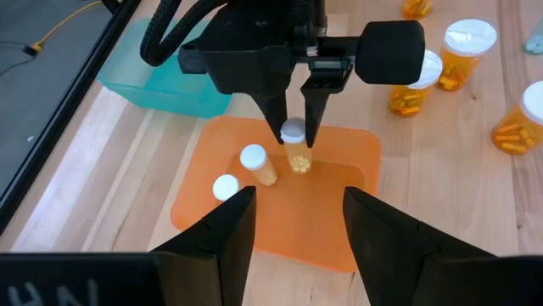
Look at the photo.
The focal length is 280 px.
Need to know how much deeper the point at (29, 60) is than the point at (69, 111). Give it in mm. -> 1671 millimetres
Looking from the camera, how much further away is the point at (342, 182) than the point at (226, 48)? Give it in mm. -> 167 millimetres
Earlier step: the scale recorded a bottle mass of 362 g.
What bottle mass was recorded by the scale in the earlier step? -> 362 g
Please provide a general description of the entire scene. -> A black robotic gripper holds a small white-capped bottle above an orange tray on a light wooden table. Other orange bottles with white caps stand on the table to the right, and a teal container sits behind the tray. The dark fingers of another gripper are visible in the foreground.
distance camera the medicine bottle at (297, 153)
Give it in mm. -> 275 millimetres
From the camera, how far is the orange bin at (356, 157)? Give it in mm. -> 308 millimetres
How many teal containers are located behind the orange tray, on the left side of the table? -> There is one teal container.
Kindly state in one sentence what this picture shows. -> The picture shows a robotic gripper handling a small pill bottle over an orange tray on a wooden table.
